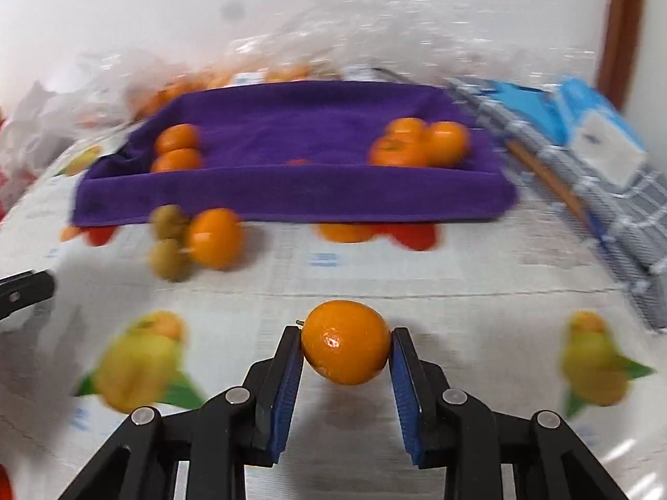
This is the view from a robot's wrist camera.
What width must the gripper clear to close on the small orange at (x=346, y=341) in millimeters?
31

